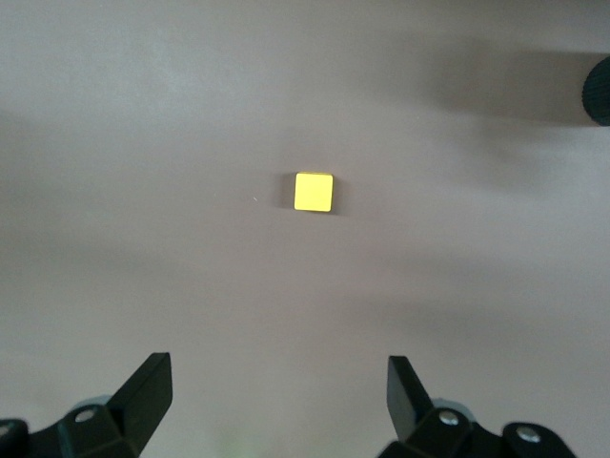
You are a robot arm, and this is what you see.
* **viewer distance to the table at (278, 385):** 62.2 cm.
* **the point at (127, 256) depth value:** 58.1 cm.
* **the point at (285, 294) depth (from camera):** 58.6 cm.
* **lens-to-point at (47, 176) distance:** 55.8 cm.
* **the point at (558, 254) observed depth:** 55.7 cm.
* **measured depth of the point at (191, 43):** 51.0 cm.
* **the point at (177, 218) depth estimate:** 56.5 cm.
